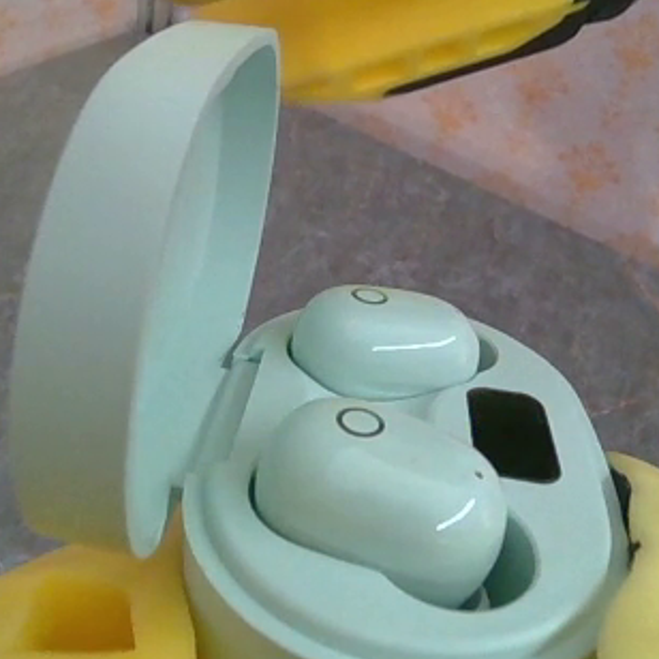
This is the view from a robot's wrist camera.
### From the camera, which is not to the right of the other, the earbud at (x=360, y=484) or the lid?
the lid

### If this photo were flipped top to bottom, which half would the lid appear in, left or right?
left

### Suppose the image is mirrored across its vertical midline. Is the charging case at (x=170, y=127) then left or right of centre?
right

